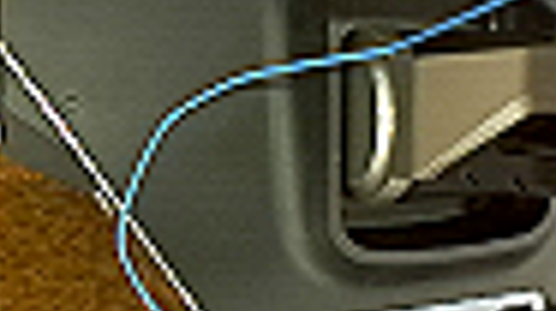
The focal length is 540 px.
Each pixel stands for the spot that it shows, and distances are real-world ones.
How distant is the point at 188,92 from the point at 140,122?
3.9 cm

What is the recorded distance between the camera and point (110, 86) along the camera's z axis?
378 millimetres

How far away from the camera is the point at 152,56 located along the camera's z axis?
1.264ft

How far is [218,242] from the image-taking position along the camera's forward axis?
0.396 meters

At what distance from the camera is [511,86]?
0.891 ft

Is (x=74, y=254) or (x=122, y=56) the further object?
(x=74, y=254)

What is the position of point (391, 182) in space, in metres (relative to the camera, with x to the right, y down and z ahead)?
(0.075, 0.018, 0.355)

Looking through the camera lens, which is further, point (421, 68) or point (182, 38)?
point (182, 38)

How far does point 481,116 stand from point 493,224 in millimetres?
218

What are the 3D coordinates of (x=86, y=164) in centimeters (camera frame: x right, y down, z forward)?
(-13.0, 0.6, 37.3)

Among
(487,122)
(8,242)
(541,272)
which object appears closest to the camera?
(487,122)

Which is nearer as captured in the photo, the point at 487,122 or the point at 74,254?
the point at 487,122

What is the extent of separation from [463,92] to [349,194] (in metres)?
0.124

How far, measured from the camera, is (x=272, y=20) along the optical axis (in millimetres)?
403

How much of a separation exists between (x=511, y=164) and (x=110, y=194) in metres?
0.255

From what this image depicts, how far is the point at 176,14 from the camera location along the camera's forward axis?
1.281 feet

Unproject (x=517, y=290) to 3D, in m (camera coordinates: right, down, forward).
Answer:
(0.214, 0.121, 0.478)

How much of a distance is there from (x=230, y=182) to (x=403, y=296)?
0.573ft

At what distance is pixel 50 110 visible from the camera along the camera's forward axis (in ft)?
1.201

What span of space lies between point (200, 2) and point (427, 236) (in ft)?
0.856

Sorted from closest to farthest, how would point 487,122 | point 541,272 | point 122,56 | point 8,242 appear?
1. point 487,122
2. point 122,56
3. point 541,272
4. point 8,242

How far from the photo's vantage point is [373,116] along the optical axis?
13.69 inches

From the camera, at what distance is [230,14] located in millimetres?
399
